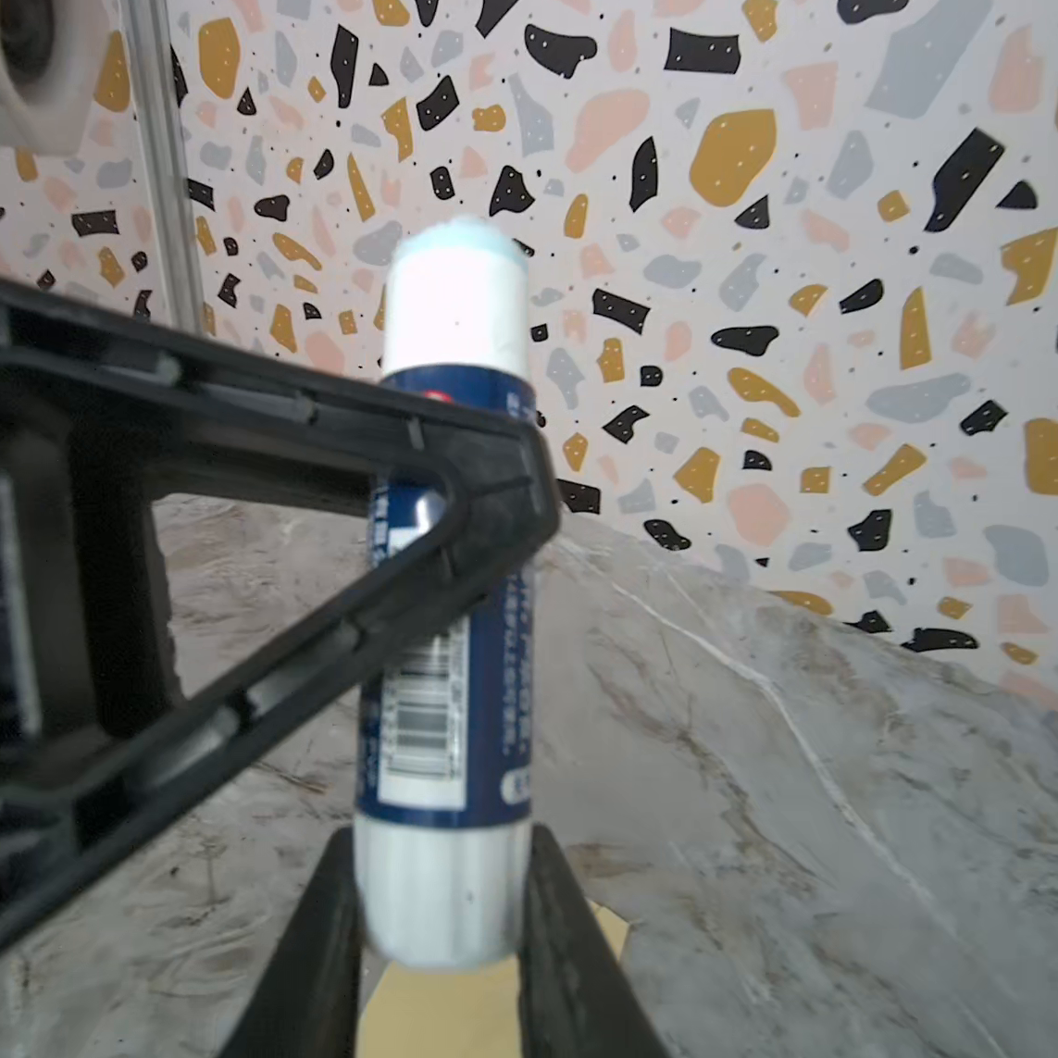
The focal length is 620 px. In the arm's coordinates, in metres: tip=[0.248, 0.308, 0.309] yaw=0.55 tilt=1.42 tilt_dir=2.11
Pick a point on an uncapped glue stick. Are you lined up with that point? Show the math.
Uncapped glue stick: at (452, 740)
Where the gripper would land if it went straight down: (434, 858)
Gap right in the picture ≈ 0.001 m
Gap up in the picture ≈ 0.001 m
Picture right, in the arm's axes = (cos(yaw), sin(yaw)) = (cos(0.55), sin(0.55)) = (0.853, 0.523)
Picture up, in the arm's axes = (-sin(yaw), cos(yaw)) = (-0.523, 0.853)
Move = gap right · picture right + gap up · picture up = 0.001 · (0.853, 0.523) + 0.001 · (-0.523, 0.853) = (0.000, 0.001) m
Target = tip + move = (0.248, 0.308) + (0.000, 0.001) = (0.248, 0.309) m
Distance to move = √(0.000² + 0.001²) = 0.001 m
Lined up (within 0.02 m)? 0.001 < 0.02, so yes
